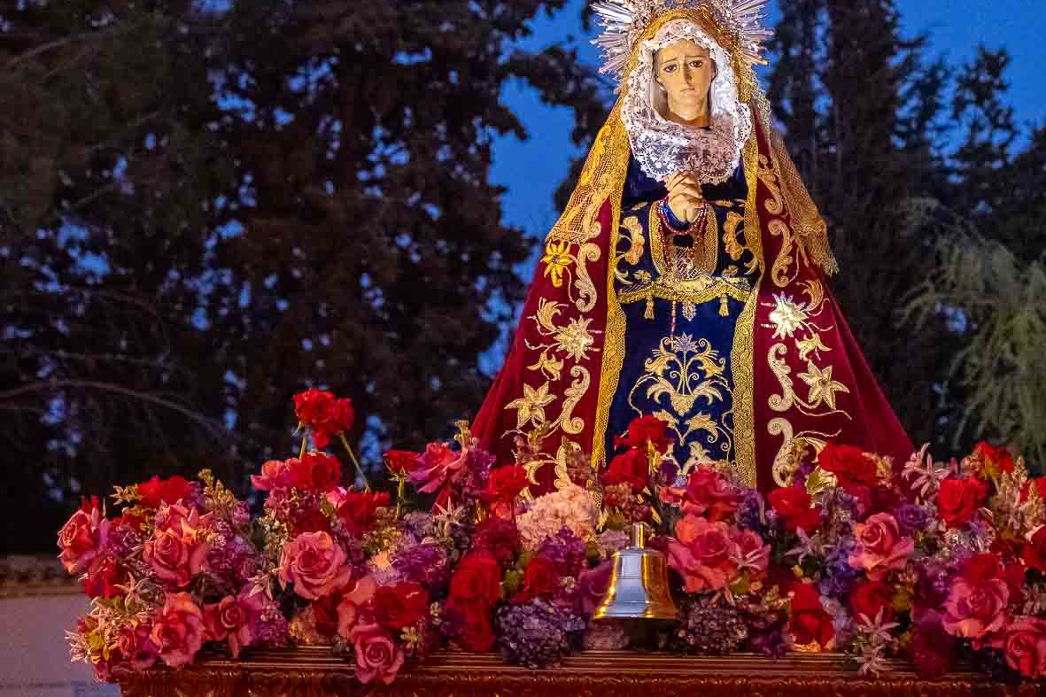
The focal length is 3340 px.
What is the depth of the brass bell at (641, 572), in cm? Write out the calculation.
Opposite edges: (636, 523), (636, 619)
Real span ≈ 22.8 cm
Span in the image = 619 − 523 = 96 px
Distance from the camera = focal length × real span / span in the image = 3340 × 22.8 / 96 = 793.2 cm
